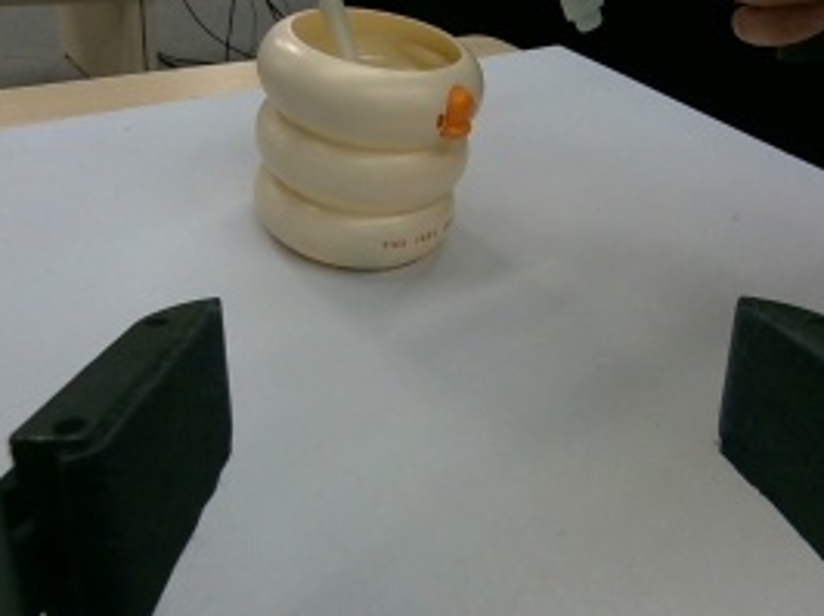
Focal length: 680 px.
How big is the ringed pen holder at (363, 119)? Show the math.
Actual size: about 13.0 cm
Edge pixels: (361, 268), (372, 11)
Size in pixels = sqrt((372 - 361)^2 + (268 - 11)^2) = 257 px
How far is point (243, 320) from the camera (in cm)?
28.6
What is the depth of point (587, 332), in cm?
32.2
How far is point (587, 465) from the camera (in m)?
0.257
